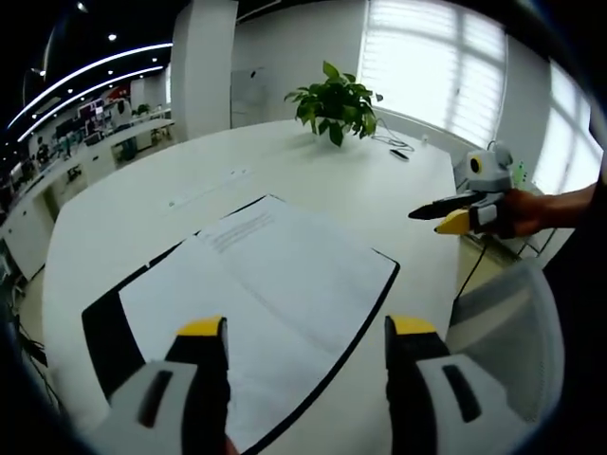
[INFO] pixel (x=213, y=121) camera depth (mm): 2401
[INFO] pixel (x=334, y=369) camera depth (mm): 185
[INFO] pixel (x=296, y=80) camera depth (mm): 2198
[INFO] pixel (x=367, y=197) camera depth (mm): 492
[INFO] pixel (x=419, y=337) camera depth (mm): 74
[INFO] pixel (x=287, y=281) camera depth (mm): 269
